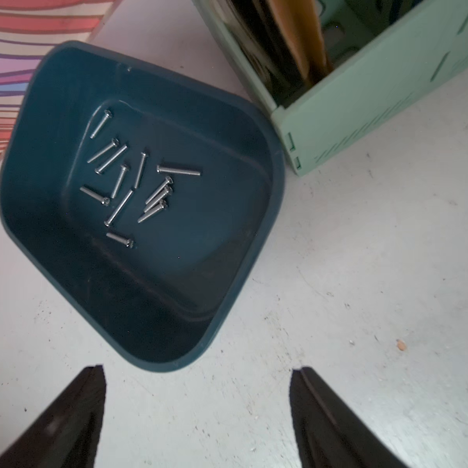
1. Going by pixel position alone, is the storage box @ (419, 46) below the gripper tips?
no
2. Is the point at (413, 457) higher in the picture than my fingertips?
no
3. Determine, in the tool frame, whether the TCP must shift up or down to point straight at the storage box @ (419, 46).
up
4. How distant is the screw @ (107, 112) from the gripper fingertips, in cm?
about 27.4 cm
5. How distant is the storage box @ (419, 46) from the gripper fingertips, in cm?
about 15.3 cm
